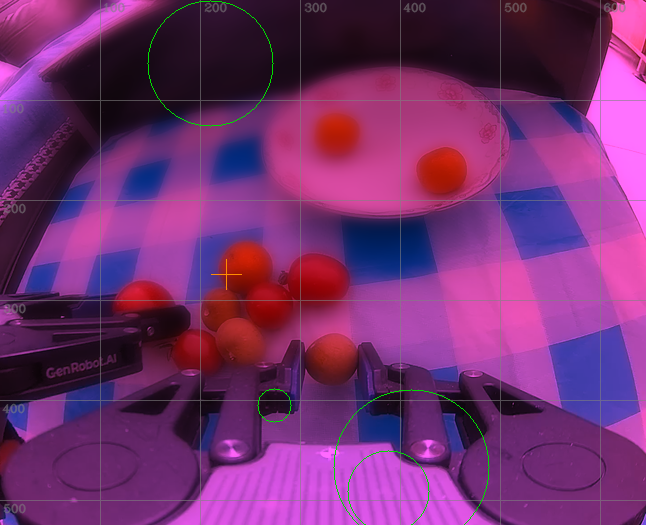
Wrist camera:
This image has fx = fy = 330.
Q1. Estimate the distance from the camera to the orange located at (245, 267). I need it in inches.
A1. 7.6 inches

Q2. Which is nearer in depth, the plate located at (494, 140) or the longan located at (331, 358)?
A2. the longan

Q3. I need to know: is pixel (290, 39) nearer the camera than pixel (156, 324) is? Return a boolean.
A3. false

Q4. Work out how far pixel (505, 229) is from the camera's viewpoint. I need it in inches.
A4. 7.7 inches

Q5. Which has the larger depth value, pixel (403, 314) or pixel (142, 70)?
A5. pixel (142, 70)

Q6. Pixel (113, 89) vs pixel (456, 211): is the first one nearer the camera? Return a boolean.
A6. false

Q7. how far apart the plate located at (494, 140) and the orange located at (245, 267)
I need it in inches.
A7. 7.5 inches

